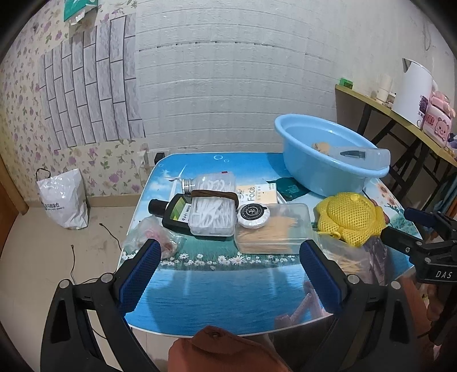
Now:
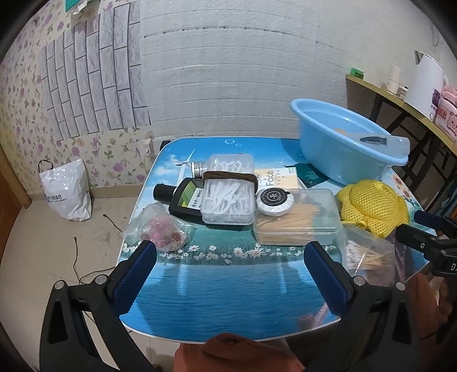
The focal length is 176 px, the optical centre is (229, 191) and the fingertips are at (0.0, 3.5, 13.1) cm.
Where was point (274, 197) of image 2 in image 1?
[252, 212]
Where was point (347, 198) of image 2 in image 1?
[324, 210]
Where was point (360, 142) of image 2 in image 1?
[339, 157]
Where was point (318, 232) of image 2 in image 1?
[294, 242]
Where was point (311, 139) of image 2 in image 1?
[293, 155]
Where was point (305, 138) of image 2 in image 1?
[287, 154]
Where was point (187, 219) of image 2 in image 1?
[177, 230]
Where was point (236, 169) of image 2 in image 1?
[220, 187]
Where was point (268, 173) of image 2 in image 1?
[250, 189]
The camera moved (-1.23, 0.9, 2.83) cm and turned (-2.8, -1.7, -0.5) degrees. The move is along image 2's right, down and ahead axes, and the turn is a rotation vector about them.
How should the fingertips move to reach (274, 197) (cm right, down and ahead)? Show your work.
In image 1: (252, 212)
Lens distortion: small
With the camera's turn undone = (252, 212) rotated by (2.8, 1.7, 0.5) degrees = (257, 204)
Disparity in x = 257 − 274 = -17 px
Pixels from centre = 257 − 229 = 28 px
Depth = (focal length × move right − pixels from centre × move ahead) ÷ disparity = (176 × (-1.23) − 28 × 2.83) ÷ (-17) = (-216.48 − 79.24) ÷ (-17) = -295.72 ÷ (-17) = 17.4 cm
Right of the camera ≈ 4.6 cm
Down from the camera ≈ 0.6 cm
Offset = (right, down, depth) − fingertips = (4.6, 0.6, 17.4) − (0.0, 3.5, 13.1) = (4.6, -2.9, 4.3) cm
Is that point where the fingertips would close? no
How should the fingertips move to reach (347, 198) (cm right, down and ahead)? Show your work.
In image 1: (324, 210)
Lens distortion: too large to triangulate
Depth ≈ 19.9 cm
Right of the camera ≈ 16.0 cm
Down from the camera ≈ 1.0 cm
Offset = (right, down, depth) − fingertips = (16.0, 1.0, 19.9) − (0.0, 3.5, 13.1) = (16.0, -2.5, 6.8) cm
Is that point where the fingertips would close? no
